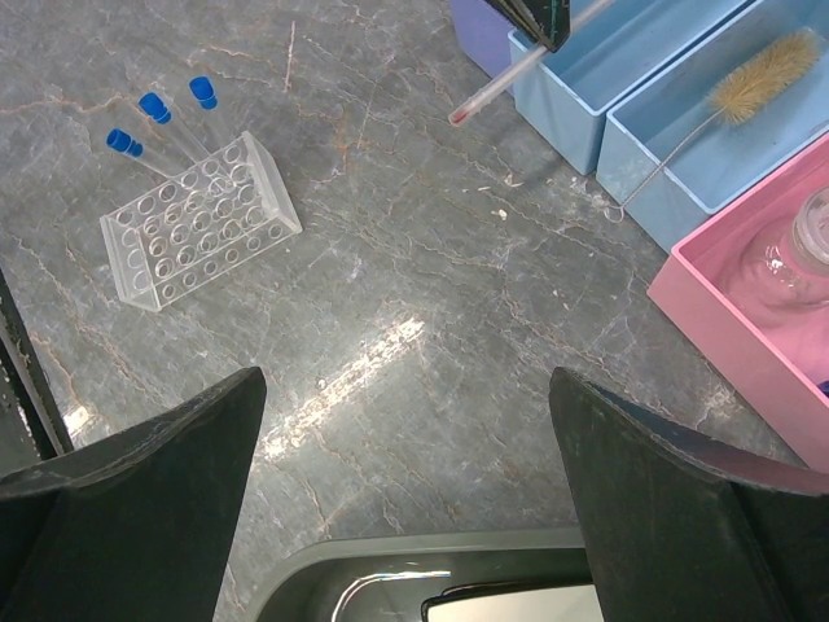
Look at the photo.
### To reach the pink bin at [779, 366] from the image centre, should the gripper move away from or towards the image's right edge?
Towards

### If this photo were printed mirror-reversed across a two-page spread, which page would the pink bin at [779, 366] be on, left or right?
Left

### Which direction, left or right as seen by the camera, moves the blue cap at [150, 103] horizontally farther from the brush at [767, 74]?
Left

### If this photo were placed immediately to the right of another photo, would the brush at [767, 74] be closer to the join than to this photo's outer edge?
No

